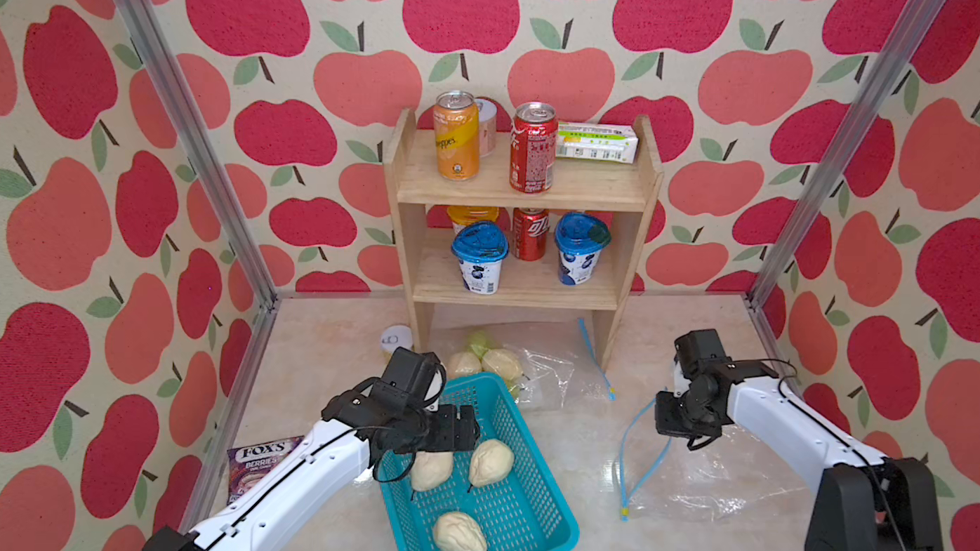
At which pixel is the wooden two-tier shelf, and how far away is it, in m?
(532, 286), 0.955 m
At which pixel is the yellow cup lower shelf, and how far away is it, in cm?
(460, 217), 93.2 cm
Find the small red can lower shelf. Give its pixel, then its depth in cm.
(528, 227), 92.1 cm
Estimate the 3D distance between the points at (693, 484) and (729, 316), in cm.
46.2
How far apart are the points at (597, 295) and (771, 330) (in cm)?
56.3
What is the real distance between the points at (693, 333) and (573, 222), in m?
0.292
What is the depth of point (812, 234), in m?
1.089
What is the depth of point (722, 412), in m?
0.661
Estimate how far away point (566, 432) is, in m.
1.003
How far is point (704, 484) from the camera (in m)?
0.929
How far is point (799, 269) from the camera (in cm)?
112.3
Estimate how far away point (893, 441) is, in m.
0.851
